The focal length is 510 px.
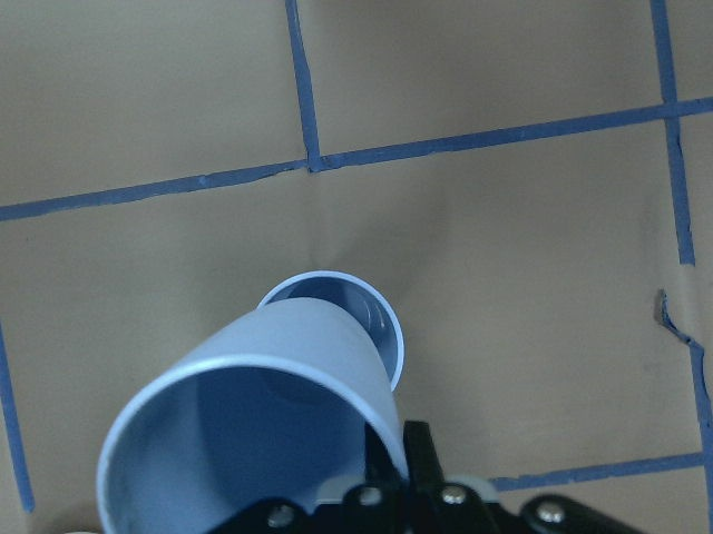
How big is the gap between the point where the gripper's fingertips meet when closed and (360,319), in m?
0.19

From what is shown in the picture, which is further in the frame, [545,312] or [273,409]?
[545,312]

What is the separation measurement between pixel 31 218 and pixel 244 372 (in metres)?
0.25

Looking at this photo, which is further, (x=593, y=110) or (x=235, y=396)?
(x=593, y=110)

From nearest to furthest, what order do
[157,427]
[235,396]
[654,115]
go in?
1. [157,427]
2. [235,396]
3. [654,115]

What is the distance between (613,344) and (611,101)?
0.16 m

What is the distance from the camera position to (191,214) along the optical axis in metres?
0.36

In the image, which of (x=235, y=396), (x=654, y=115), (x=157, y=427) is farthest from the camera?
(x=654, y=115)

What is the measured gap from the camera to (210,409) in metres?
0.19

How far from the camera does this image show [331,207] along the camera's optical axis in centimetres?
35.4

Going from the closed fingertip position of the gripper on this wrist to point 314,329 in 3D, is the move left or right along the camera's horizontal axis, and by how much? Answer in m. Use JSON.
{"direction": "left", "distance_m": 0.026}

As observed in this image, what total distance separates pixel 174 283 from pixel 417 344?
0.17m

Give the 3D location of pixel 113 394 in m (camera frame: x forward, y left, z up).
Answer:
(0.365, 0.178, -0.093)

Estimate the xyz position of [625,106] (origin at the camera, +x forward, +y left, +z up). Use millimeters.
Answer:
(344, -176, 106)

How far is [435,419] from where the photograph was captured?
0.36 metres

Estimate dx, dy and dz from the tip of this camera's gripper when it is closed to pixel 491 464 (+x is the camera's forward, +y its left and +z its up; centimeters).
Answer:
(19.9, -7.9, -8.0)

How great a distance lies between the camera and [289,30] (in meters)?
0.35

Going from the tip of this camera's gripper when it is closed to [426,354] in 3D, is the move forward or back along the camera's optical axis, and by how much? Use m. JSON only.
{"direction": "forward", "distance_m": 0.197}

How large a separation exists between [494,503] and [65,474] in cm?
36.4

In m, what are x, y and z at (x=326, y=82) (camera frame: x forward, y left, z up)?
(0.350, 0.025, 0.123)

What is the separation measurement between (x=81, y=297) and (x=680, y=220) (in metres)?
0.42

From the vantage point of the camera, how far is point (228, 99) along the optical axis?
0.35 m

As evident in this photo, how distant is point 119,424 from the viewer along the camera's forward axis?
134 millimetres

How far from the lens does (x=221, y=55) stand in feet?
1.15

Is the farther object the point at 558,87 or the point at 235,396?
the point at 558,87

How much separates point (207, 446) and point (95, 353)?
0.23 m

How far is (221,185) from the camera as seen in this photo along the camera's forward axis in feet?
1.17
